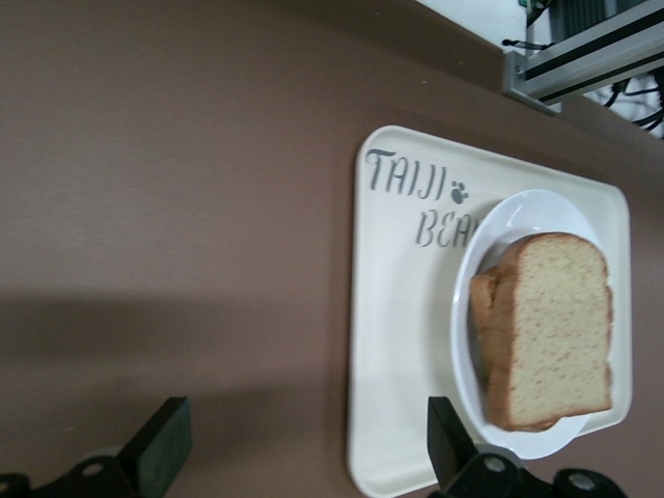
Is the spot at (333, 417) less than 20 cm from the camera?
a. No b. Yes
a.

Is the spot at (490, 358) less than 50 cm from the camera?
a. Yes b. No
a.

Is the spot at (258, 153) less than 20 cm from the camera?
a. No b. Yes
a.

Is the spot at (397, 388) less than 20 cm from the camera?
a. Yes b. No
b.

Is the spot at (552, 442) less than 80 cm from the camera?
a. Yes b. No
a.

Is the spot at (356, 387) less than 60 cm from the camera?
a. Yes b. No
a.

